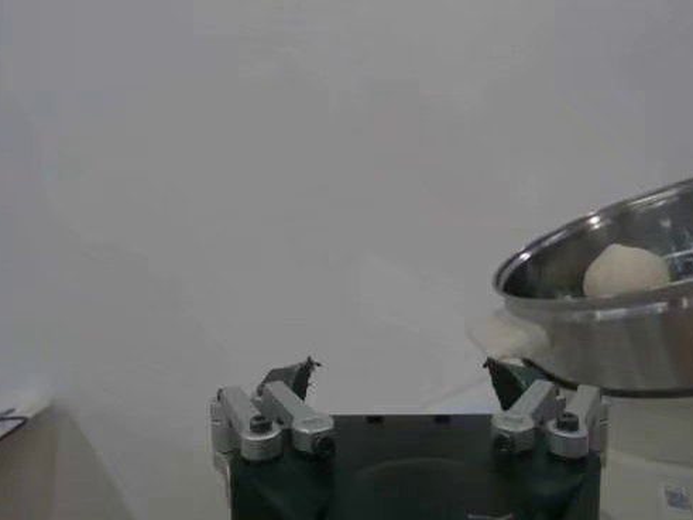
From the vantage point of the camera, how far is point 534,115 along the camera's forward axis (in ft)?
2.201

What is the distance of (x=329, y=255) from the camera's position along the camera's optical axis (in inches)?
27.54

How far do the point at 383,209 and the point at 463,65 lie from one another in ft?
0.780

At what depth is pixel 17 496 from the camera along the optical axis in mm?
743

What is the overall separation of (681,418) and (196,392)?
637mm

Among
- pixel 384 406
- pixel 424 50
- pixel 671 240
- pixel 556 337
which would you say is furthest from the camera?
pixel 384 406

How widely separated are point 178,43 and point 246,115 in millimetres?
130

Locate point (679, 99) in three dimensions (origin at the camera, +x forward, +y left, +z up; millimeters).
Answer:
(666, -505, 242)

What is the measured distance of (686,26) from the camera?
652 millimetres

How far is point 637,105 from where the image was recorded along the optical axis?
2.191 feet

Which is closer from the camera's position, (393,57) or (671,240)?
(671,240)

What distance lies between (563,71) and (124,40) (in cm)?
62.3

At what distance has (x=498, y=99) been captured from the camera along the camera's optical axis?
66.8cm

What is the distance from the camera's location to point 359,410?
2.422 feet

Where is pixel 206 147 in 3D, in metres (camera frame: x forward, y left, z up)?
(0.674, 0.198, 0.159)

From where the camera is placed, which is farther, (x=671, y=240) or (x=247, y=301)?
(x=247, y=301)

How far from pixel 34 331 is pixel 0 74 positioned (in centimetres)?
36.0

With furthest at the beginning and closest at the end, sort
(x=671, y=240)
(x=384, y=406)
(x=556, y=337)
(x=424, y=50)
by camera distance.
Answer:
1. (x=384, y=406)
2. (x=424, y=50)
3. (x=671, y=240)
4. (x=556, y=337)

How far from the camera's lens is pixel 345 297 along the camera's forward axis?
0.709 m

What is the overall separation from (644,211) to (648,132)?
11.41 inches

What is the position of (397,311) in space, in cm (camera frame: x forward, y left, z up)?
(71.4, -7.9, -7.9)

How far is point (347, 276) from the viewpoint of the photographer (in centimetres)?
70.5

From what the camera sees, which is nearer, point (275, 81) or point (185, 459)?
point (275, 81)
